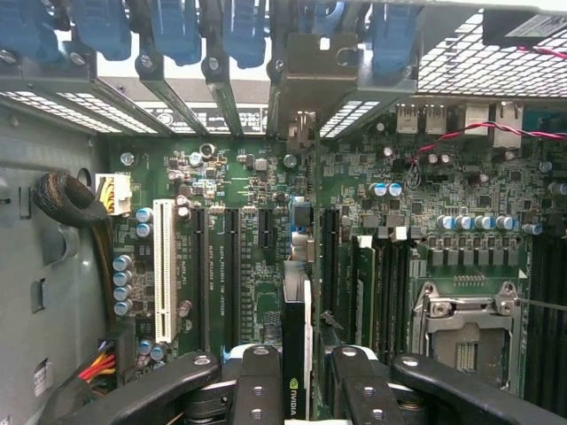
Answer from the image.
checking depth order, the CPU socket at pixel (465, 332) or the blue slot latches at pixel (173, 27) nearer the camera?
The blue slot latches is closer.
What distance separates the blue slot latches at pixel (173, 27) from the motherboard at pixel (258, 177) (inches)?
My estimate is 5.1 inches.
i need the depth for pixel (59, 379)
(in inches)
6.8 inches from the camera.
